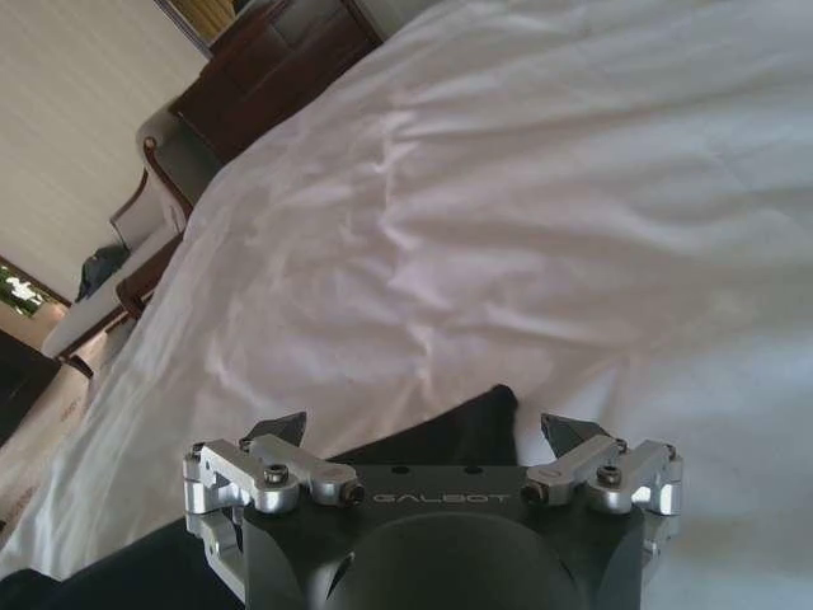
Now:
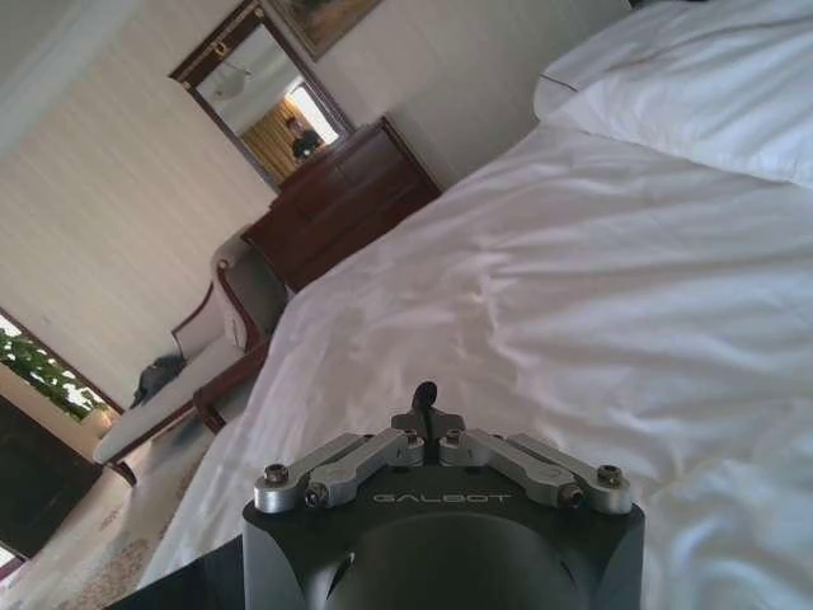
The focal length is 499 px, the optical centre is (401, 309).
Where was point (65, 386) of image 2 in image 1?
[9, 281]
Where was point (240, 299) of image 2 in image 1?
[175, 182]
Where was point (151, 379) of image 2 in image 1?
[94, 271]
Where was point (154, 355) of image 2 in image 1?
[94, 245]
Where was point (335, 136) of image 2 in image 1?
out of view
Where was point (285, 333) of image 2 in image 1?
[198, 218]
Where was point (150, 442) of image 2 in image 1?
[104, 335]
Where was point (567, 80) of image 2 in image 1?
out of view
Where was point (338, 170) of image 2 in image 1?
[274, 28]
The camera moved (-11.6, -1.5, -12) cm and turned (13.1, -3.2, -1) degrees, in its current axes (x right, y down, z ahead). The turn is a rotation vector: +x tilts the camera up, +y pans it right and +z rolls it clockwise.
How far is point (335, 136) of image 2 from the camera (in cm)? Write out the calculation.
In image 1: out of view, so can't triangulate
Estimated depth ≈ 330.0 cm
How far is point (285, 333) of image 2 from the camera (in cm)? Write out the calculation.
In image 1: (198, 218)
Lens distortion: small
With the camera's turn undone = (198, 218) rotated by (-13.1, 3.2, 1) degrees = (233, 331)
Shift in x = 233 - 285 = -52 px
Pixels from centre = 233 - 401 = -168 px
Depth = (focal length * move right - pixels from centre * move ahead) / shift = (499 * (-11.6) - (-168) * (-12)) / (-52) = (-5788.4 - 2016) / (-52) = -7804.4 / (-52) = 150.1 cm
